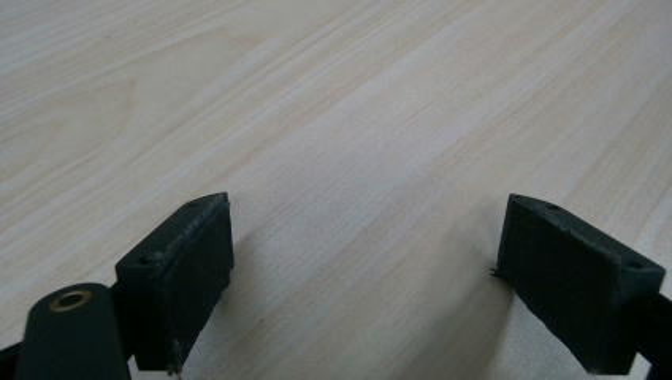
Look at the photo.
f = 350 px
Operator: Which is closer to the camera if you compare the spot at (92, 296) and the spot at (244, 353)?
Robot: the spot at (92, 296)
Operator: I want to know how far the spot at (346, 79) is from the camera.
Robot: approximately 14.5 centimeters
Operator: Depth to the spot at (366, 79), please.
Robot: approximately 14.5 centimeters
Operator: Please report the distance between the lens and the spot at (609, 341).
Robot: approximately 6.4 centimeters
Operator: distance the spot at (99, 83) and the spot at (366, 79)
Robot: approximately 11.4 centimeters
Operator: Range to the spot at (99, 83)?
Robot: approximately 14.5 centimeters
